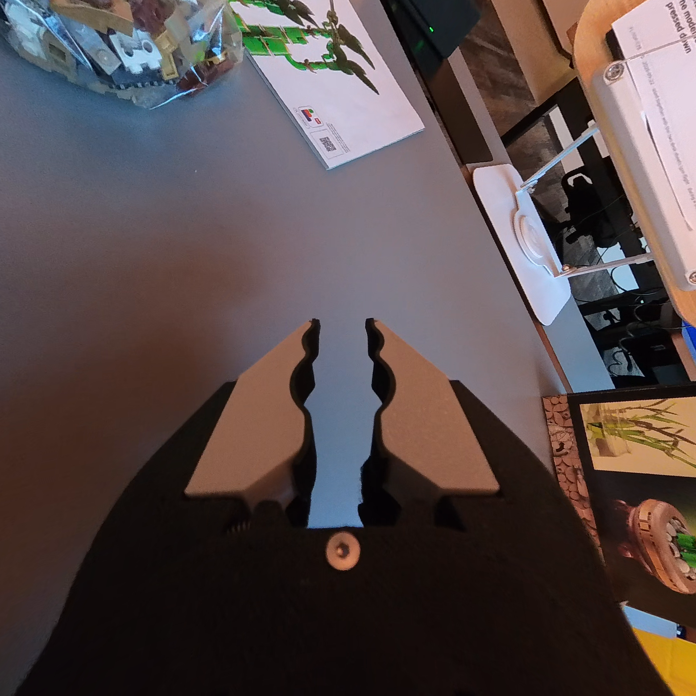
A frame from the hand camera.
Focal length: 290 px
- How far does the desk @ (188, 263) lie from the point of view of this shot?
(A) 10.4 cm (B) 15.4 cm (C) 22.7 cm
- B
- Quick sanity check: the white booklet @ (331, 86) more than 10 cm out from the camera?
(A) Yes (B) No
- A
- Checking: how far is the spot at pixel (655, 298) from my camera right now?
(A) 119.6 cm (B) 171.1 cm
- A
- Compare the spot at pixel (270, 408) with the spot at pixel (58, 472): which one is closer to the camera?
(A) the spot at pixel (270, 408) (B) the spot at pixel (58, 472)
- A
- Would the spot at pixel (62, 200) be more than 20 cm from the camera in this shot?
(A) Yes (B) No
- B
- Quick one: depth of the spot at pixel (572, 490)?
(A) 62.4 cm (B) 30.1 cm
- B
